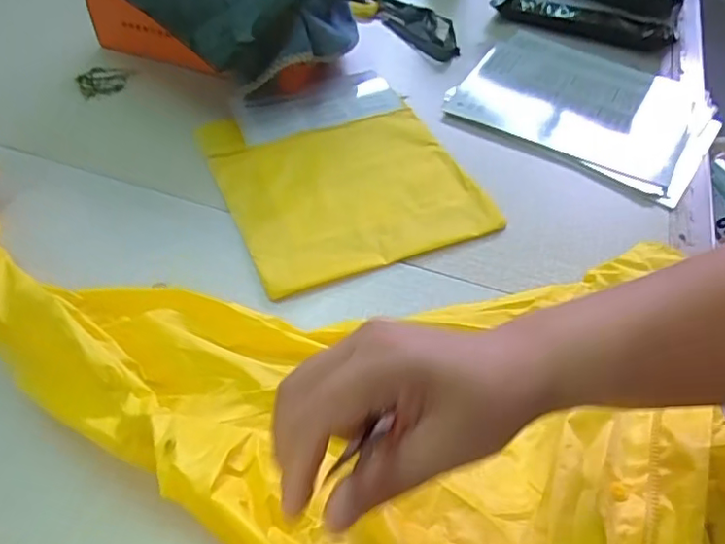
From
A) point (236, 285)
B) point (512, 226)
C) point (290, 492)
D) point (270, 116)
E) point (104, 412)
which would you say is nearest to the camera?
point (290, 492)

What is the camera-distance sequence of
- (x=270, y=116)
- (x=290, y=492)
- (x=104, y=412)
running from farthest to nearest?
(x=270, y=116)
(x=104, y=412)
(x=290, y=492)

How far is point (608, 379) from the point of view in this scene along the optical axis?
0.918 feet

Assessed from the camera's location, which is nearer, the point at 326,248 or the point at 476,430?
the point at 476,430

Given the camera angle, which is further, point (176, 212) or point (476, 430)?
point (176, 212)

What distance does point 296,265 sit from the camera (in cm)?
59.6

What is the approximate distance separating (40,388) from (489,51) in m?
0.792

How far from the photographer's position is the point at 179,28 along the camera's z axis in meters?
0.669

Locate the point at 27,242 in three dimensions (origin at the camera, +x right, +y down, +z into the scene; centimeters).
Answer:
(-36.3, -3.2, 64.4)

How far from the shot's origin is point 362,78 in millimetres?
850

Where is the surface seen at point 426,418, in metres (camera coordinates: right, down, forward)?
(0.025, 0.058, 0.236)

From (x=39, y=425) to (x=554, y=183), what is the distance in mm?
582

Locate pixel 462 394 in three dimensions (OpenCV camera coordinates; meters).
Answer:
(0.040, 0.050, 0.241)

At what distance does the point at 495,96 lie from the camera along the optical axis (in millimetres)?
1161

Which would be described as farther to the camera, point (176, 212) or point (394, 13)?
point (394, 13)

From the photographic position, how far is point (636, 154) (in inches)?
56.82

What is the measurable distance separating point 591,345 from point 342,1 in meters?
0.604

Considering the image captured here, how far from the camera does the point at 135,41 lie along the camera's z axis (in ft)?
2.645

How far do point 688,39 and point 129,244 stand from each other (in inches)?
45.95

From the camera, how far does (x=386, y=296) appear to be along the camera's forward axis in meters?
0.574

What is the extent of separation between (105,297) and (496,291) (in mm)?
360

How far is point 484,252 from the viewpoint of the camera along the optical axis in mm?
619

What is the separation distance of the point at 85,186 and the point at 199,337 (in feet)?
0.997
